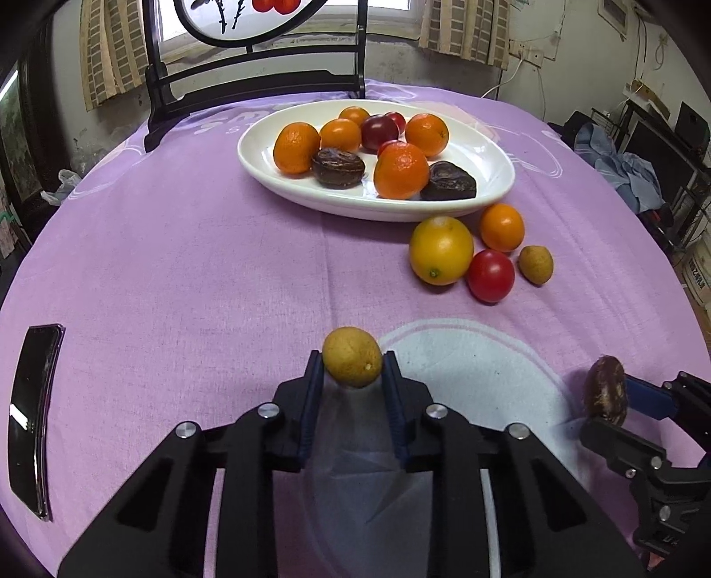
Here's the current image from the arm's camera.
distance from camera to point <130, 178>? approximately 236 millimetres
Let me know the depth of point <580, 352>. approximately 131 millimetres
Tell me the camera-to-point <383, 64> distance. approximately 756 millimetres
